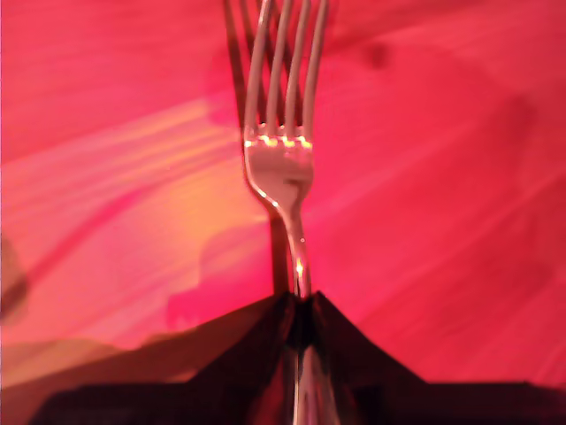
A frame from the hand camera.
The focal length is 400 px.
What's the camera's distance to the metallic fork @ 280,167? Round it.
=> It's 14 cm away.
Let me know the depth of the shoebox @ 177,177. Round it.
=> I can't find the shoebox in this picture.
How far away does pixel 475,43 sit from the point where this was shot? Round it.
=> Looks like 20 cm.
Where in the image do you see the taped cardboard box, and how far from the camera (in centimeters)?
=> The camera can't see the taped cardboard box from here.
